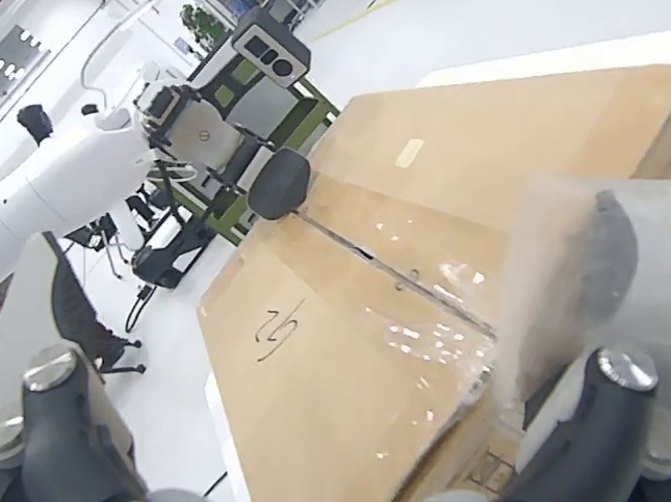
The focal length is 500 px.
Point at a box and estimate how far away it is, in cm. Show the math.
Position in the image: (346, 433)
Endpoints: (251, 491), (627, 68)
Size in the image = sqrt((627 - 251)^2 + (491 - 68)^2) = 566 px
Actual size ≈ 24.0 cm
Depth = focal length * actual size / size in the image = 500 * 24.0 / 566 = 21.2 cm
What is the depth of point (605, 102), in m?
0.193
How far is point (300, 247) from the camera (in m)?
0.344
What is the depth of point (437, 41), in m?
2.729
